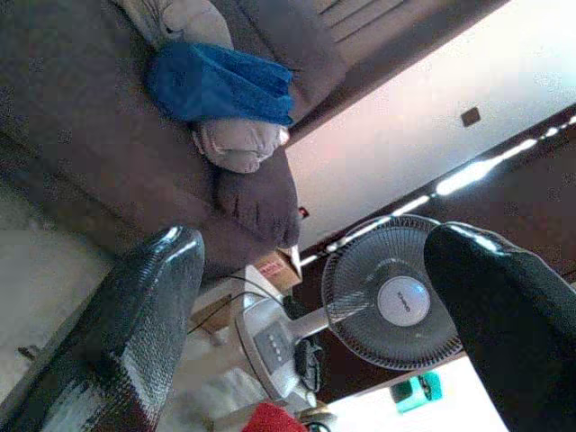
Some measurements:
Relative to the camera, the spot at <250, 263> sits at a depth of 1.051 metres.
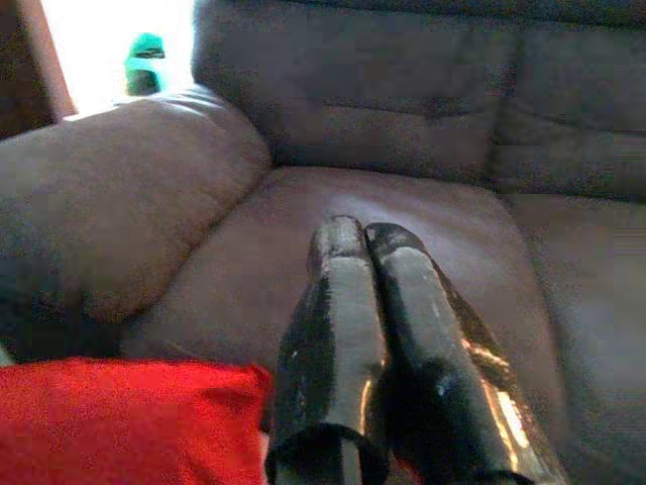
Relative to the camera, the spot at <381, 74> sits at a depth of 0.799 metres.
